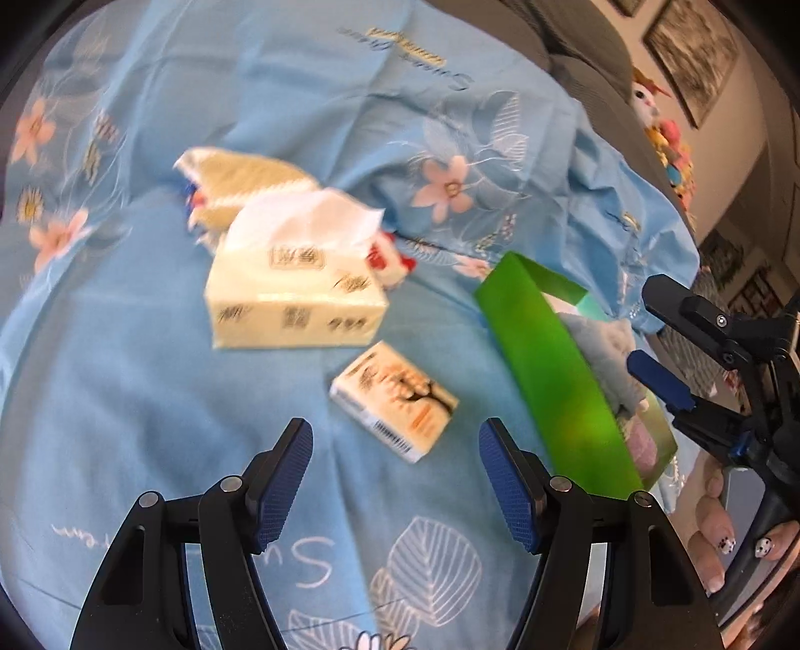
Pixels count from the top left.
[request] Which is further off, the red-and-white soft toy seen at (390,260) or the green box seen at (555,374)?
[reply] The red-and-white soft toy
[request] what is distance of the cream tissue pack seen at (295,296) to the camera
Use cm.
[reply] 18.2 centimetres
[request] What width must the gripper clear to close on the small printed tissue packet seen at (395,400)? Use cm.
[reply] 7.2 centimetres
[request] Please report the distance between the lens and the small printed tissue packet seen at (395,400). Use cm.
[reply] 18.9 centimetres
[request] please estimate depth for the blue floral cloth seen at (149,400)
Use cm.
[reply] 14.5 centimetres
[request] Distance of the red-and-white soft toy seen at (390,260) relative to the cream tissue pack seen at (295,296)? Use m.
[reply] 0.129 metres
